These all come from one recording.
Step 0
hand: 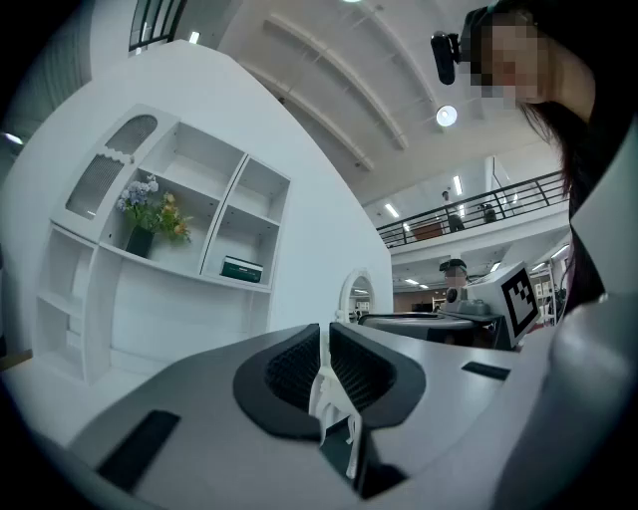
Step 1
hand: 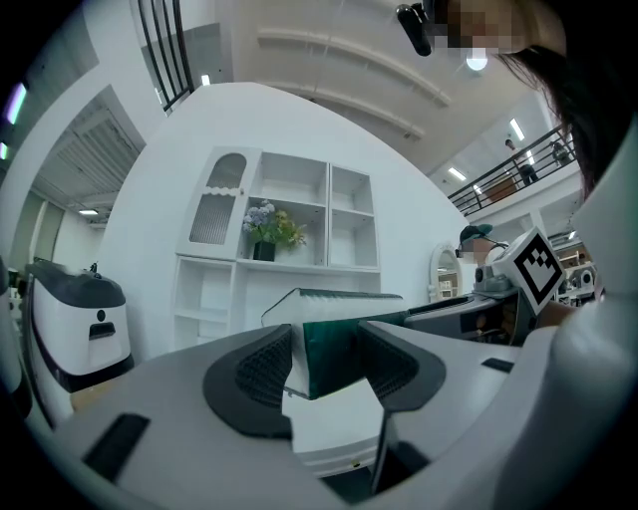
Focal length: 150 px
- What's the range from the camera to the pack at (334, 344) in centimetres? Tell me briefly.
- Estimated at 9 cm.
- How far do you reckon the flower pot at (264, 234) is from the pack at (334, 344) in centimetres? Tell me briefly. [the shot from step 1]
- Around 71 cm, point to point.
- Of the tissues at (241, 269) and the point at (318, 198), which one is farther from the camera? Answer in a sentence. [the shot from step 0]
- The point at (318, 198), it's more distant.
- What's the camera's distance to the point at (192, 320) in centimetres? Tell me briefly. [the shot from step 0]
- Maybe 56 cm.
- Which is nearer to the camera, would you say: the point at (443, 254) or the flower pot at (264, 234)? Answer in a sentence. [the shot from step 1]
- The nearer one is the flower pot at (264, 234).
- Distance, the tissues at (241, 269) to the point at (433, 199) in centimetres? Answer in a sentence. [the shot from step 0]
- It's about 596 cm.
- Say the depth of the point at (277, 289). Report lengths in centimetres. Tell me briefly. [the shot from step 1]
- 84 cm, roughly.
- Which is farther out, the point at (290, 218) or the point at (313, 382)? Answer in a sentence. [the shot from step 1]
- It would be the point at (290, 218).
